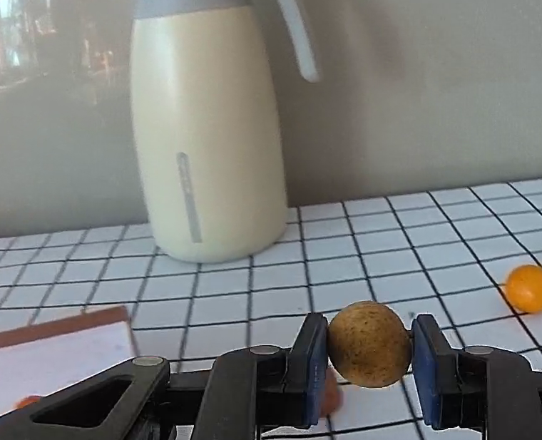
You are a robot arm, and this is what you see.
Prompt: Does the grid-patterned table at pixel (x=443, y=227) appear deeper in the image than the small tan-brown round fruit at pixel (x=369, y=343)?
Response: Yes

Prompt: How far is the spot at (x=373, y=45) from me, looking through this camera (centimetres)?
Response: Approx. 53.3cm

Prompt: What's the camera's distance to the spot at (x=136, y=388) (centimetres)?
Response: Approx. 9.0cm

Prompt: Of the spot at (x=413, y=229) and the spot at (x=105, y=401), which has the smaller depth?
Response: The spot at (x=105, y=401)

